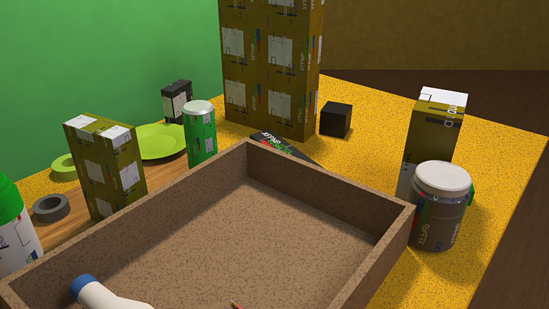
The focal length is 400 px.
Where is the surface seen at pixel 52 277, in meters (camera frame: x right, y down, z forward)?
(-0.254, 0.141, 0.460)

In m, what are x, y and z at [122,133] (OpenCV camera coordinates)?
(-0.192, -0.026, 0.508)

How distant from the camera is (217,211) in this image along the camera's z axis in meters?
0.63

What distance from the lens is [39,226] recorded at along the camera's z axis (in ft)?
1.98

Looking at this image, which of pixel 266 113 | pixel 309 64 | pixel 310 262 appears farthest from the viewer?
pixel 266 113

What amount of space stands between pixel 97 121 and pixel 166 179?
0.656 ft

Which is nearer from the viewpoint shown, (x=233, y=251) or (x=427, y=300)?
(x=427, y=300)

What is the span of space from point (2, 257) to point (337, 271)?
0.40m

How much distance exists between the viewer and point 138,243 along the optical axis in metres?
0.55

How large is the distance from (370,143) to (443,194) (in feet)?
1.05

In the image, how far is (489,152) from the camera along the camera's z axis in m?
0.79

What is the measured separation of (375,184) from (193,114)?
0.33 metres

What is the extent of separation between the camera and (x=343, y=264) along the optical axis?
21.22 inches

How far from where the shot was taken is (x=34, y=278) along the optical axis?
0.44 metres

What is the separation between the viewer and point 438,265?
21.35 inches

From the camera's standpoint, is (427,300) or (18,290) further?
(427,300)

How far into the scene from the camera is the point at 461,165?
75.4cm

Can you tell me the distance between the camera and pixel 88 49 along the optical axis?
887 mm

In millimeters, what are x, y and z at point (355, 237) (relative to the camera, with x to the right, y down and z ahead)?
(117, 120, 583)

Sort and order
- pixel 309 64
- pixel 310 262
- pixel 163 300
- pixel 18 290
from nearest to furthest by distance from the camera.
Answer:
pixel 18 290 → pixel 163 300 → pixel 310 262 → pixel 309 64

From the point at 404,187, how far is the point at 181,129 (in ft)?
1.52

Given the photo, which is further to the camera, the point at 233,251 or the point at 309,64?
the point at 309,64

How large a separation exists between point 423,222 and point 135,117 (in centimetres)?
77.8
